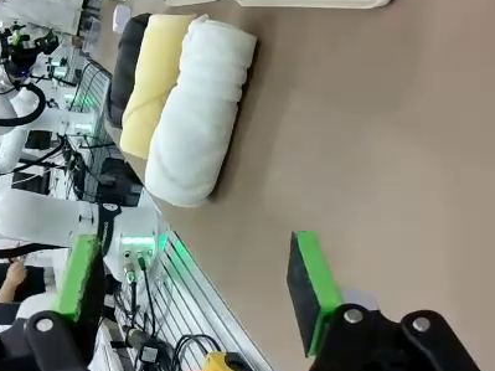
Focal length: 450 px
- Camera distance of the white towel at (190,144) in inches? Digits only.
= 19.0
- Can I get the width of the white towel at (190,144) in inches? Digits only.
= 3.1
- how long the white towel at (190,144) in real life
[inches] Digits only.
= 8.0
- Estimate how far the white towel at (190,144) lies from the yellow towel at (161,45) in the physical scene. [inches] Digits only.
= 8.3
